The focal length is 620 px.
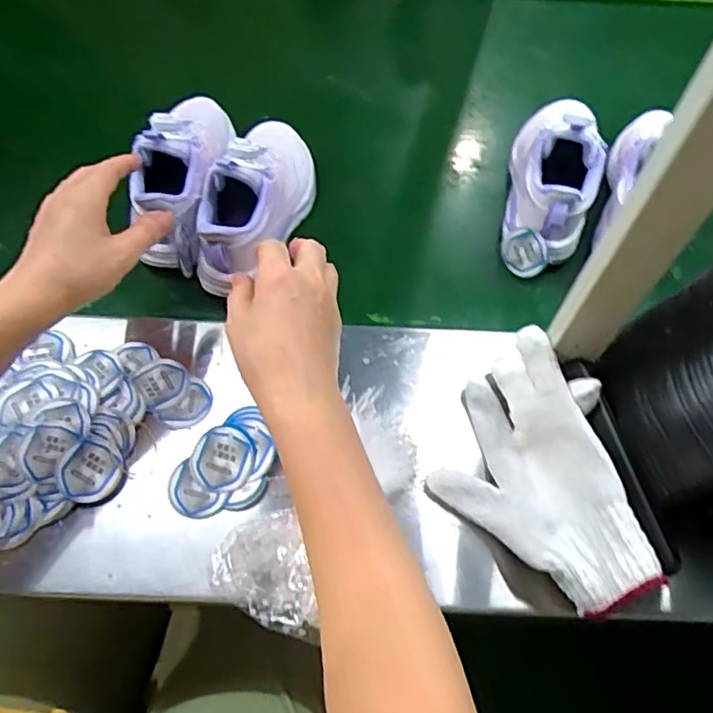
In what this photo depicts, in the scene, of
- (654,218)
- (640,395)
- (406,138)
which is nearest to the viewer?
(654,218)

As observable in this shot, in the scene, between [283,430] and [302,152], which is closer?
[283,430]

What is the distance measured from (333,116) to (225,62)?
0.369 metres

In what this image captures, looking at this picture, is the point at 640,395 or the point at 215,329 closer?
the point at 640,395

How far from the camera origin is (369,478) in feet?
1.117

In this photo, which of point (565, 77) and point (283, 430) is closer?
point (283, 430)

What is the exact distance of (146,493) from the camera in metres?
0.469

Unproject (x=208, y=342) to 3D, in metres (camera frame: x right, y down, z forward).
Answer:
(-0.127, -0.012, 0.537)

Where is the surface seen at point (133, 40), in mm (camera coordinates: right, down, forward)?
(-331, -470, 928)

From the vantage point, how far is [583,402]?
45.3cm

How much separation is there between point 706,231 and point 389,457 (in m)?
0.491

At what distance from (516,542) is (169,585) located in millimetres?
249

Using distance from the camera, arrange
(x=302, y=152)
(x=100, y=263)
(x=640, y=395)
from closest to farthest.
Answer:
(x=100, y=263), (x=640, y=395), (x=302, y=152)

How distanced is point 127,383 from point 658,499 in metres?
0.407

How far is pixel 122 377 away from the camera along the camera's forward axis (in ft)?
1.672

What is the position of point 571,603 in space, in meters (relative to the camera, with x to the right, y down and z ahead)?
(0.152, 0.175, 0.442)

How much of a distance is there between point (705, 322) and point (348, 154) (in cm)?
44.0

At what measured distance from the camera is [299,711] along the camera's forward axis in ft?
1.654

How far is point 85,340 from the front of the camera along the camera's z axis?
53.8 cm

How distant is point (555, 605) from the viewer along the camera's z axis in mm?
449

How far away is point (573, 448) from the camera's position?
1.505 ft

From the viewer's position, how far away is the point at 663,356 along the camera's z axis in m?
0.446

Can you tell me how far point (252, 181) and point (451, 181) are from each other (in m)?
0.268
